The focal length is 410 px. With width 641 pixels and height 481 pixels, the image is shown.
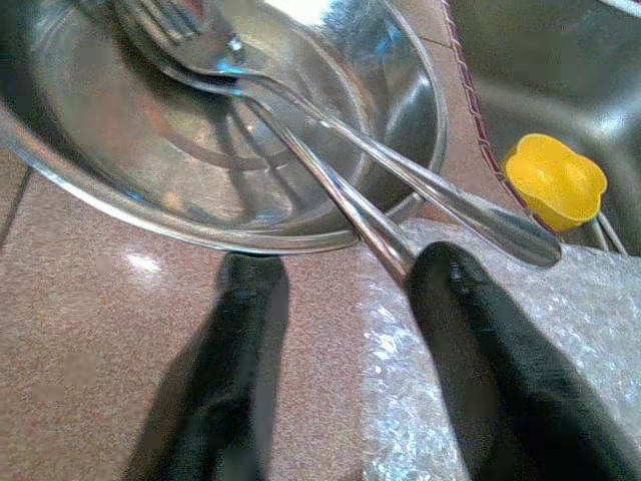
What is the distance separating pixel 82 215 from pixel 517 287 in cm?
15.7

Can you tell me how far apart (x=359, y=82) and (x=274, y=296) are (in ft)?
0.444

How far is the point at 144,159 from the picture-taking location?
137mm

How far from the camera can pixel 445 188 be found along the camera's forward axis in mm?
125

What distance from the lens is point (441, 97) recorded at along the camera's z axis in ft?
0.555

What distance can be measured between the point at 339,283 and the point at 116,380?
0.076 m

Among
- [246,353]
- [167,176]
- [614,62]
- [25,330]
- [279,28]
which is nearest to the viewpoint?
[246,353]

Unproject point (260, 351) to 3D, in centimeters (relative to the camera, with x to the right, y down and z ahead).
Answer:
(-1.1, 1.9, 6.7)

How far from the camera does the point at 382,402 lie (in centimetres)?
12.4

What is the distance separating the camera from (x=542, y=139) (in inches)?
16.45

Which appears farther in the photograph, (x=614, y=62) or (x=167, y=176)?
(x=614, y=62)

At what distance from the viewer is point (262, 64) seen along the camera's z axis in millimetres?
173

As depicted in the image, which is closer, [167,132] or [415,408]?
[415,408]

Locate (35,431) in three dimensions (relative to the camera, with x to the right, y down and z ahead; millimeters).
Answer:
(-75, 49, 103)

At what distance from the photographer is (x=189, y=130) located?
0.485 feet

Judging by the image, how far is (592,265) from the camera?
6.89 inches

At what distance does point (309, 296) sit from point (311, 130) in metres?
0.076

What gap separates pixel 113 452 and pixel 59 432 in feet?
0.048

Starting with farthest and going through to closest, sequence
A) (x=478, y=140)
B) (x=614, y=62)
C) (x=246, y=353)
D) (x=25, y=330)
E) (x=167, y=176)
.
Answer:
(x=614, y=62) → (x=478, y=140) → (x=167, y=176) → (x=25, y=330) → (x=246, y=353)

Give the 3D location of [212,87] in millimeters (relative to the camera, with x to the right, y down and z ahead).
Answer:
(-42, -57, 150)

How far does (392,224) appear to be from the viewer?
11.6 centimetres

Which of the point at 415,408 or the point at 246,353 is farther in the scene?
the point at 415,408

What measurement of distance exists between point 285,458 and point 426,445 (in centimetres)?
4.2
